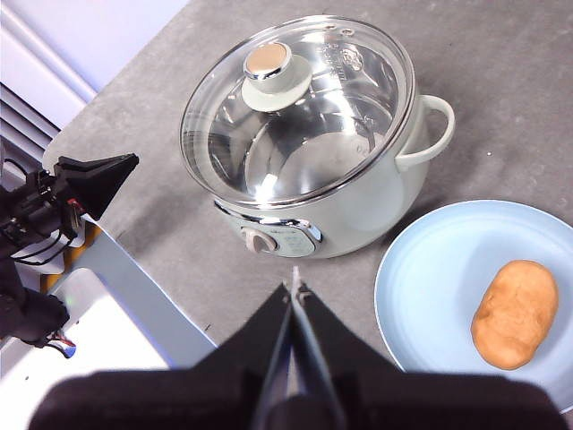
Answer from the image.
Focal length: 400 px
Question: If the arm must stay on the far side of the potato from the lid, which side of the potato should it be on, right or left?
[A] right
[B] left
Answer: [A]

Question: If the potato were in the middle of the frame, which direction, left or right, would the camera turn to put the lid there instead?
[A] right
[B] left
Answer: [B]

Question: True or false: the lid is not larger than the potato in real life?
[A] true
[B] false
Answer: [B]

Question: In 'the lid is ___ the camera than the potato', which phrase, closer to or farther from, would make the sentence wrong?
[A] farther from
[B] closer to
Answer: [B]

Question: Would the lid need a longer hook than the potato to pull it in to the camera?
[A] no
[B] yes
Answer: [B]

Question: Which would hide a smaller part of the camera image when carried close to the lens, the potato or the lid?
[A] the lid
[B] the potato
Answer: [B]

